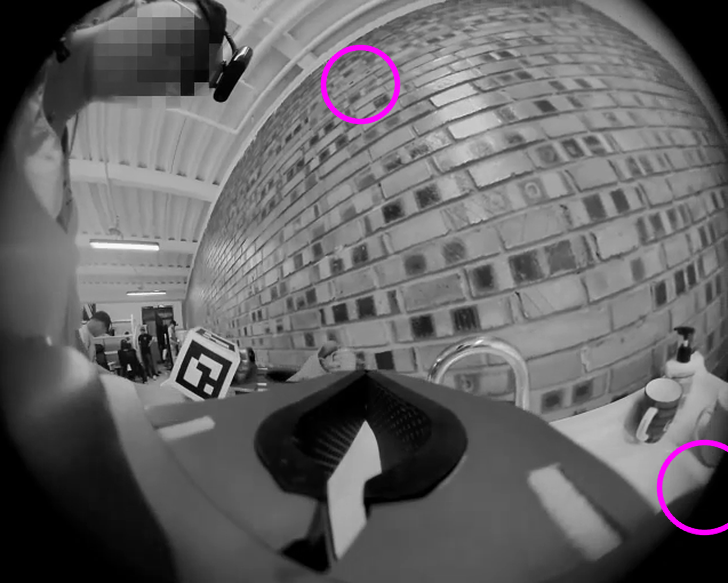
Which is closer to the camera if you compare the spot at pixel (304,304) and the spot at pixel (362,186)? spot at pixel (362,186)
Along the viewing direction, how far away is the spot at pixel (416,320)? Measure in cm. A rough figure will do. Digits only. 32
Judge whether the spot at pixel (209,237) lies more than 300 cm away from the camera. No.
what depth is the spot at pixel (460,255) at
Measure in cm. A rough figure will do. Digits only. 28
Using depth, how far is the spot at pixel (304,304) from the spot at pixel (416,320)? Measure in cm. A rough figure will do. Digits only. 33
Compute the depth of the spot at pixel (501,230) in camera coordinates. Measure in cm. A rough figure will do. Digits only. 23
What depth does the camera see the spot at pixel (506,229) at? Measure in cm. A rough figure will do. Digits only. 23
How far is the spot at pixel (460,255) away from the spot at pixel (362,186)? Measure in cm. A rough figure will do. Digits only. 28
